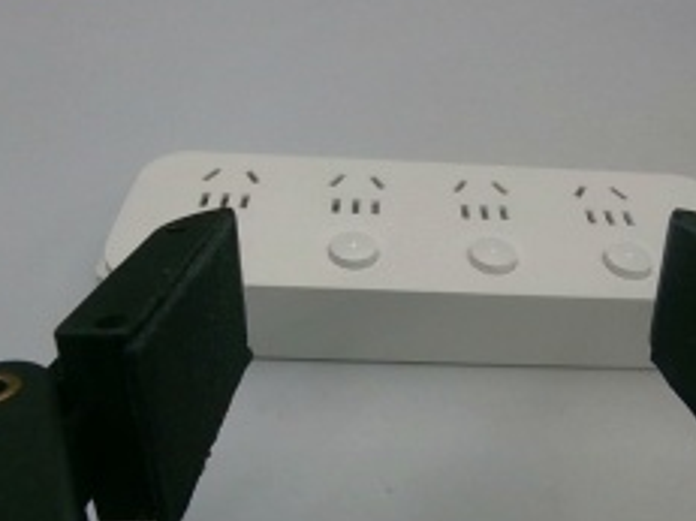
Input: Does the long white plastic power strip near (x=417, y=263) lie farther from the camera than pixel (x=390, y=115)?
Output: No.
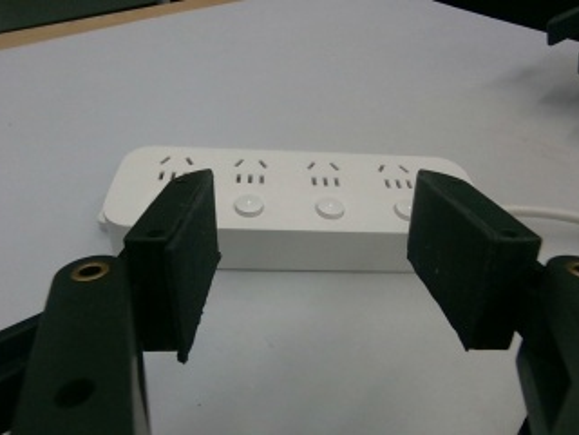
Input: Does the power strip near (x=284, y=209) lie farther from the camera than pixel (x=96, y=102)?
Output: No.
